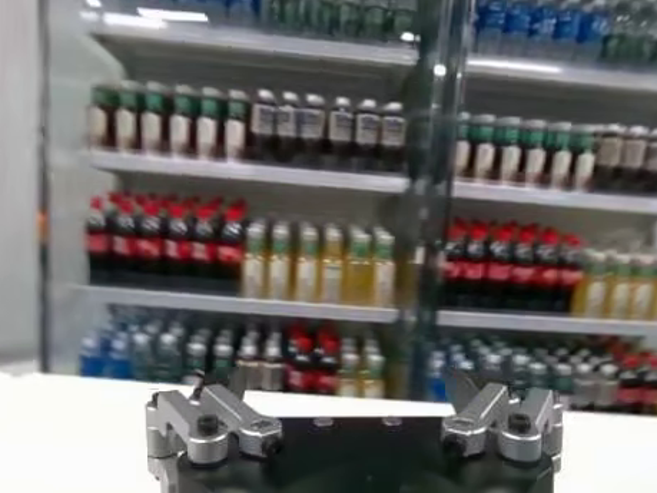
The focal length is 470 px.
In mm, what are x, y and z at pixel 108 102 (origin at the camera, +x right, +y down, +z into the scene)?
(-585, -381, 1247)

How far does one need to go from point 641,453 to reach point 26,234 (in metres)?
2.03

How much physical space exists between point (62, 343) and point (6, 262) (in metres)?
0.81

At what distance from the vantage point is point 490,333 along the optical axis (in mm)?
1578

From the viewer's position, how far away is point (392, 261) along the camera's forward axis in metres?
1.33

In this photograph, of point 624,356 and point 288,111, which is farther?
point 624,356

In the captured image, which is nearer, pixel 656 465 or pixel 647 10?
pixel 656 465

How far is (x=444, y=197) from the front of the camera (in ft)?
3.92

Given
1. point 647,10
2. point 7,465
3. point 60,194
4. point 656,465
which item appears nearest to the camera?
point 7,465

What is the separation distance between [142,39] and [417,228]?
0.88m

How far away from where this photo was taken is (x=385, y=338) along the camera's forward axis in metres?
1.37

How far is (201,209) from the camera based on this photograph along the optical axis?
52.62 inches

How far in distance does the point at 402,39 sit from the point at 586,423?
1093mm

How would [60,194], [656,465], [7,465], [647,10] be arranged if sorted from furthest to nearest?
1. [647,10]
2. [60,194]
3. [656,465]
4. [7,465]

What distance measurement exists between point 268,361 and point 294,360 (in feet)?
0.24

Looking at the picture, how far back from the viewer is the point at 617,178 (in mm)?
1383

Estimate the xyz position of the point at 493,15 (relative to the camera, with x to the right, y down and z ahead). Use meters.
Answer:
(0.451, -0.633, 1.314)

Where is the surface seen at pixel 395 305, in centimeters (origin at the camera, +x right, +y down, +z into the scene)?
(18.7, 16.6, 131.8)

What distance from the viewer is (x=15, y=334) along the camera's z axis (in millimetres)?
1872

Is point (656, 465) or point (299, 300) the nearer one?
point (656, 465)

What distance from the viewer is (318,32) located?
4.327 feet

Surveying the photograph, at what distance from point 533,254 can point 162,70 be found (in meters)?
1.25

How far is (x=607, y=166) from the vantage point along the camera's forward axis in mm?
1367
